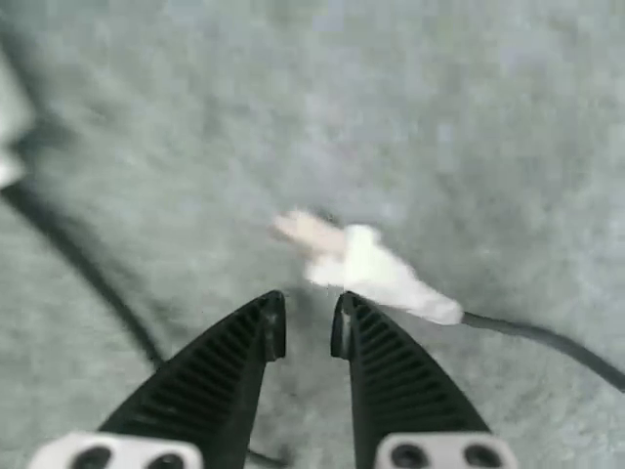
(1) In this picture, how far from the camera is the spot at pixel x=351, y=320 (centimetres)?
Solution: 11.3 centimeters
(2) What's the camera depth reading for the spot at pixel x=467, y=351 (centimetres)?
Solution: 15.4 centimeters
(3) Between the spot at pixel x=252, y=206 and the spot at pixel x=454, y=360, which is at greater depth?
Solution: The spot at pixel x=454, y=360
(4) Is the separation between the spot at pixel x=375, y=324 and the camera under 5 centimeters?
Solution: No
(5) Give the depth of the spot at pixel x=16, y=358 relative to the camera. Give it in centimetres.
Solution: 12.9 centimeters
